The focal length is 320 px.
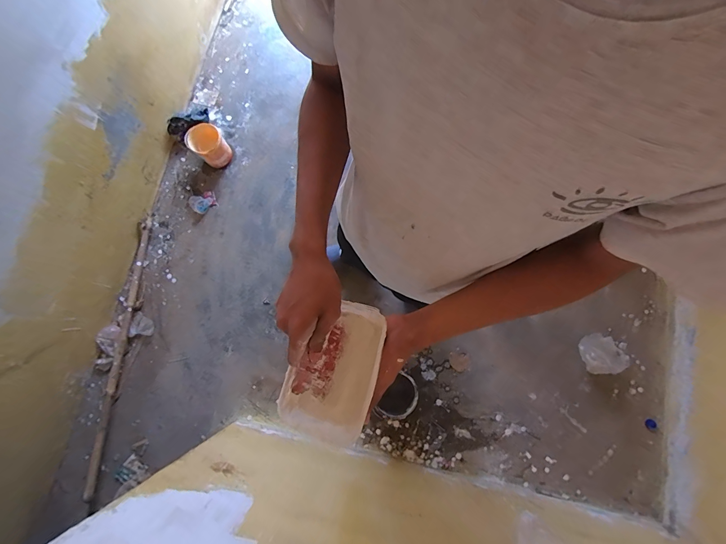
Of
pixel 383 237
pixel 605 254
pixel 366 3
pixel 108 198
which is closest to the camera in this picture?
pixel 366 3

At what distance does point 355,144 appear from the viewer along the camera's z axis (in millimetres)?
357

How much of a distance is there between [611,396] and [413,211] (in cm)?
148.0

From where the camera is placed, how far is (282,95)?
168.4cm

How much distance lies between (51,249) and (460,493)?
5.864ft

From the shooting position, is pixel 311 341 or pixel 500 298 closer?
pixel 311 341

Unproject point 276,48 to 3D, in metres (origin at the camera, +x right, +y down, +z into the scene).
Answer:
(-0.464, -1.206, 1.710)

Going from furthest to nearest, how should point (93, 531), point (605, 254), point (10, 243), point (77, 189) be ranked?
point (77, 189), point (10, 243), point (93, 531), point (605, 254)

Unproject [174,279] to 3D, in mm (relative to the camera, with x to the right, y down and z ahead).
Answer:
(-879, 36, 1486)

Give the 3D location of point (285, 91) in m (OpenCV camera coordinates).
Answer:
(-0.412, -0.961, 1.685)

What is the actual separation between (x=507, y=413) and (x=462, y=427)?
7.99 inches

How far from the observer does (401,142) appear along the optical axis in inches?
11.70

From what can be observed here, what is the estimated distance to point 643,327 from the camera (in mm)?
1350

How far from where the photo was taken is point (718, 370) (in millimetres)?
1127

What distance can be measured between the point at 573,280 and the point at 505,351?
3.846 ft

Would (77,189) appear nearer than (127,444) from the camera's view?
Yes

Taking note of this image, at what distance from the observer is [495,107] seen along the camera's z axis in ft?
0.690

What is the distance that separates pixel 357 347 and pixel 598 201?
0.333 m

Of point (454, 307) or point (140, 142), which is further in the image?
point (140, 142)

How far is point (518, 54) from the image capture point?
17.6 cm

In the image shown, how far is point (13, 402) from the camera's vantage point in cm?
110.3

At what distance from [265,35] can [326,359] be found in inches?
78.01

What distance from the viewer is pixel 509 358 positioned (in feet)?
4.639
